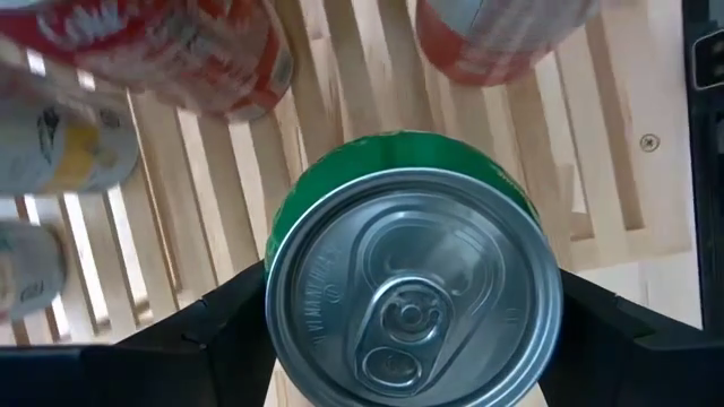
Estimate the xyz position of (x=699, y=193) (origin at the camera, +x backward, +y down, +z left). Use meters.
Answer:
(-0.332, -0.012, -0.307)

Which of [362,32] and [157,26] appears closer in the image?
[157,26]

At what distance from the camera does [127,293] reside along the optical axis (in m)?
0.207

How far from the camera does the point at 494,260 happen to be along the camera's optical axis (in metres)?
0.075

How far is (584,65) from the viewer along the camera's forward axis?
0.184 metres

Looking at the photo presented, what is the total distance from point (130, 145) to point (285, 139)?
3.28 inches

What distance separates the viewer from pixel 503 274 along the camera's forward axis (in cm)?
7.5

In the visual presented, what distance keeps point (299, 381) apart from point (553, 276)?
58 mm

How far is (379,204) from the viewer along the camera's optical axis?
2.90 inches

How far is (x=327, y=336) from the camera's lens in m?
0.079

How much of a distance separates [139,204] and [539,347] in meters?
0.210

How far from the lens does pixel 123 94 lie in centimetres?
20.4

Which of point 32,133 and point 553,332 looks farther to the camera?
point 32,133

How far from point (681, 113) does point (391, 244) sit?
1.283ft

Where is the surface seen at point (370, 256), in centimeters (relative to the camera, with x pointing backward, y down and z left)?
(-7.6, 1.0, -0.1)

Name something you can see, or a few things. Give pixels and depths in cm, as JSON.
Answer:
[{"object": "green can", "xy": [413, 295], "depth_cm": 7.5}, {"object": "shelf", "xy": [338, 68], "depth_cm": 19.1}]

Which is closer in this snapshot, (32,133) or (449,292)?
(449,292)

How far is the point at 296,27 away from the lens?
0.628ft
